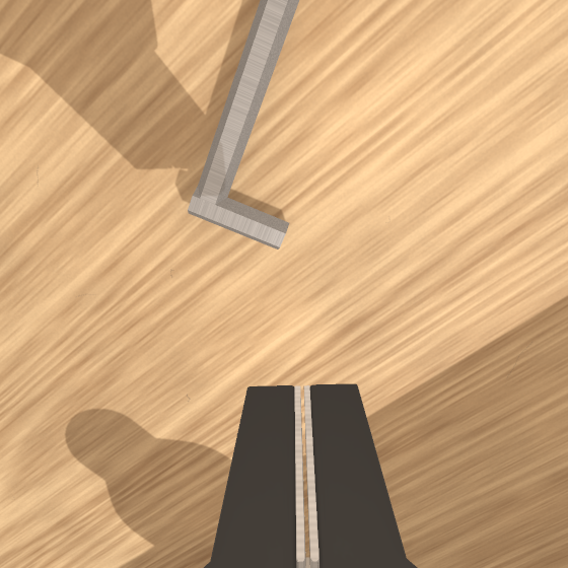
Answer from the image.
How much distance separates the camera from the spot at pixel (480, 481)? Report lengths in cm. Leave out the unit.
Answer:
18.3
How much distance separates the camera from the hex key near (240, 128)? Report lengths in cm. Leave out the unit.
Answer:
12.9
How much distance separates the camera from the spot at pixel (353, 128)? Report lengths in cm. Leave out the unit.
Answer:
13.5
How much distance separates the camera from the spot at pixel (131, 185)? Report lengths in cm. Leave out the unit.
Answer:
14.5
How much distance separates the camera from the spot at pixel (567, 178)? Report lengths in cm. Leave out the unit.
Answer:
13.7
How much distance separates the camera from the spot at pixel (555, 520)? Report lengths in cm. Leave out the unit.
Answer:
18.9
